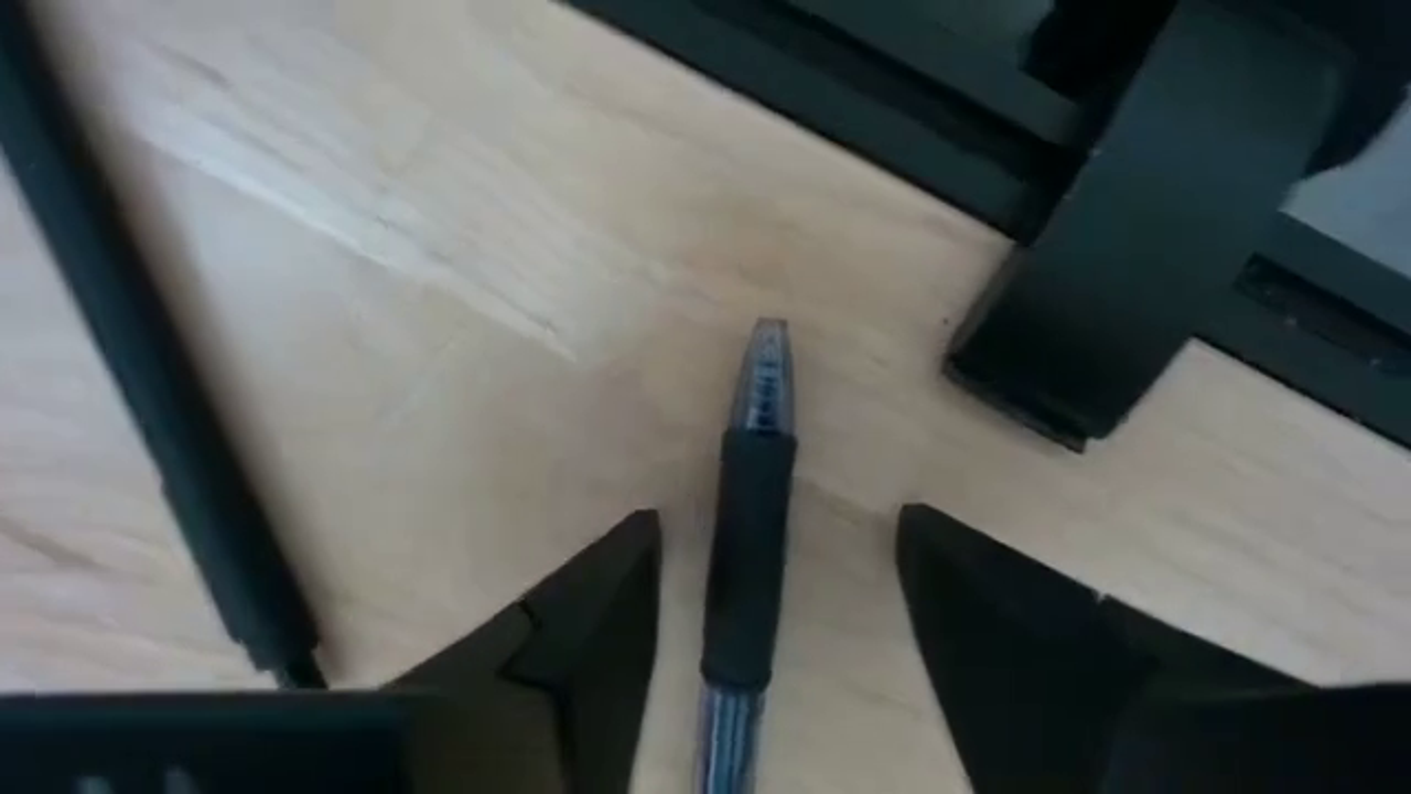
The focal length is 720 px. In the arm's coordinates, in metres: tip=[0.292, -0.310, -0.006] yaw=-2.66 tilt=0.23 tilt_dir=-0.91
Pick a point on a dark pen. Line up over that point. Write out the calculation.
Dark pen: pixel (741, 541)
Going straight down, the gripper lands at: (777, 528)
Error right in the picture ≈ -0.006 m
Error up in the picture ≈ 0.002 m
Picture right, in the arm's axes = (cos(yaw), sin(yaw)) = (cos(-2.66), sin(-2.66)) = (-0.886, -0.463)
Picture up, in the arm's axes = (-sin(yaw), cos(yaw)) = (0.463, -0.886)
Move = error right × picture right + error up × picture up = -0.006 × (-0.886, -0.463) + 0.002 × (0.463, -0.886) = (0.006, 0.001) m
Goal = tip + move = (0.292, -0.310) + (0.006, 0.001) = (0.298, -0.309) m
Distance to move = √(0.006² + 0.001²) = 0.006 m
Lined up before moving (within 0.02 m)? 0.006 < 0.02, so yes
